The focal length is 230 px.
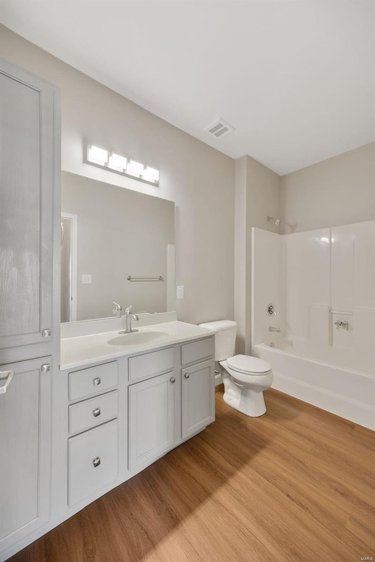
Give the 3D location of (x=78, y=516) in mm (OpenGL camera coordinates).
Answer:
(-564, -1220, -1193)

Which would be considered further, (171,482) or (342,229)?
(342,229)

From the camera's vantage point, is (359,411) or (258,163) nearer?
(359,411)

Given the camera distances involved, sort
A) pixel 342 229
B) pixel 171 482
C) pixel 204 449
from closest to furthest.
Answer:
pixel 171 482 < pixel 204 449 < pixel 342 229

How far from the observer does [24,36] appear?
142 centimetres

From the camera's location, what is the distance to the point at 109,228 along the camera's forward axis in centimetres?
179

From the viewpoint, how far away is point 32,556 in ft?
3.32

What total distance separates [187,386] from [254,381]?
0.67 metres

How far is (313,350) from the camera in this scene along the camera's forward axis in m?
2.84

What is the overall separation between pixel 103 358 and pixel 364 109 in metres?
2.91

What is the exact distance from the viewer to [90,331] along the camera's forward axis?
5.46 feet

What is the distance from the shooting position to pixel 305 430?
190 centimetres

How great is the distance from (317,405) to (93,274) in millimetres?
2392

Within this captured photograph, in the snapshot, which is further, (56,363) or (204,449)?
(204,449)

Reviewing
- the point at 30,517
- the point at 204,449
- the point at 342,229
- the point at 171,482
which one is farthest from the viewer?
the point at 342,229

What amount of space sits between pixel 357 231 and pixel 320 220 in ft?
1.66

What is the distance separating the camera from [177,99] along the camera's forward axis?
6.26 feet

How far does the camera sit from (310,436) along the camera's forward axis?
1.83 meters

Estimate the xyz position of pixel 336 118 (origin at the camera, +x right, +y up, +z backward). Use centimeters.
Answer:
(140, 153, -216)

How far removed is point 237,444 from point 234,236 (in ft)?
6.90

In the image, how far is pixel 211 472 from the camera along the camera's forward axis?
1.48 metres

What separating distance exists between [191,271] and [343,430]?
6.16 feet

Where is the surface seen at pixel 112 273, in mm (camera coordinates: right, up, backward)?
(-588, 62, -1798)
